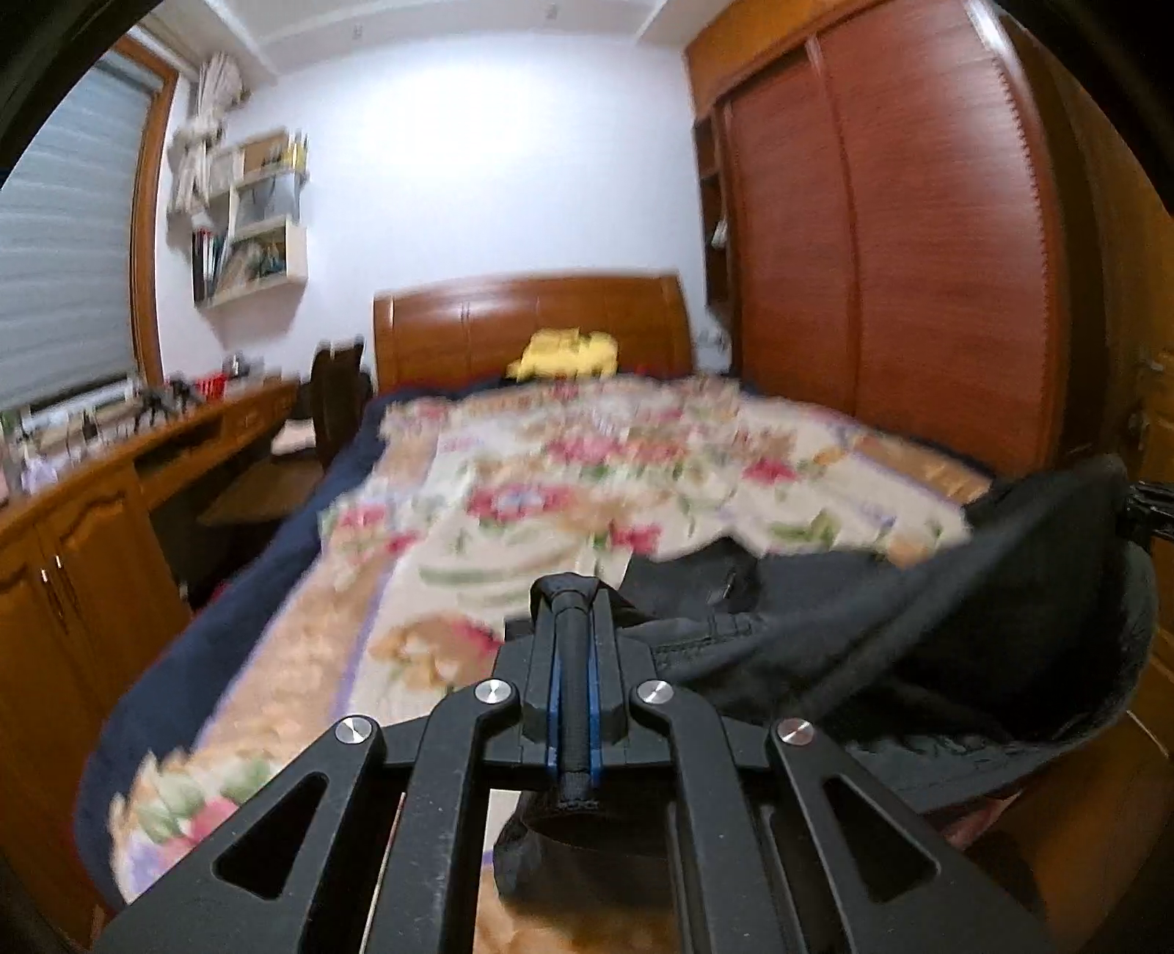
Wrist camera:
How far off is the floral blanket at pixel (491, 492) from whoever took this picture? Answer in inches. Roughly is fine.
32 inches
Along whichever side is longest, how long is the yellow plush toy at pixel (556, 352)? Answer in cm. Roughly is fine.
35 centimeters
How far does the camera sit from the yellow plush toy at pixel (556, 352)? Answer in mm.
1631 millimeters
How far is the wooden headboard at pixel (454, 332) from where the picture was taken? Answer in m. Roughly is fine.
1.68 meters
